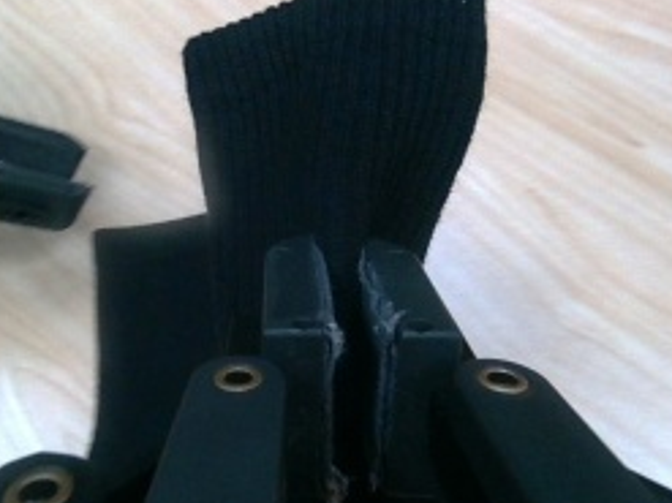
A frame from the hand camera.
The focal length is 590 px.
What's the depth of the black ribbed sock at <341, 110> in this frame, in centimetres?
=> around 10.7 centimetres
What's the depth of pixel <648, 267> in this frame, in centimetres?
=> around 27.5 centimetres
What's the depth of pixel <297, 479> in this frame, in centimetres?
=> around 8.0 centimetres
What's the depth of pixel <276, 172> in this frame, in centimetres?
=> around 10.9 centimetres
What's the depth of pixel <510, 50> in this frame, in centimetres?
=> around 33.1 centimetres
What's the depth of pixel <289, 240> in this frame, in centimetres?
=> around 10.5 centimetres
